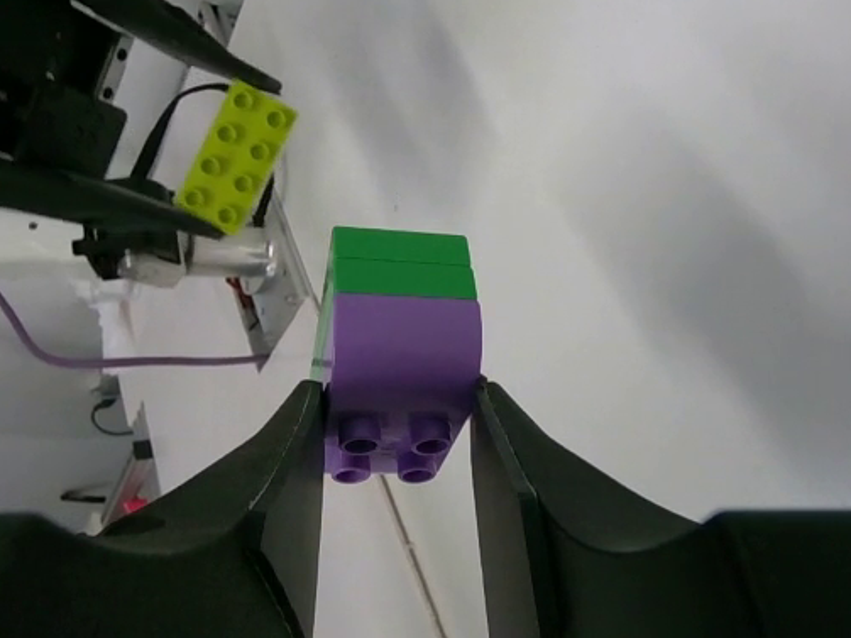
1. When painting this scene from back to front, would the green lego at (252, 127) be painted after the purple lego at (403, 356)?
no
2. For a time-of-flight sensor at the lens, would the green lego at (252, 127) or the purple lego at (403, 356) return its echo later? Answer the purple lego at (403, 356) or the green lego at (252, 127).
the green lego
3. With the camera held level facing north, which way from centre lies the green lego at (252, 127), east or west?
west
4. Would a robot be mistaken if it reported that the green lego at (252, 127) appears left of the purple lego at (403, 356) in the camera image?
no
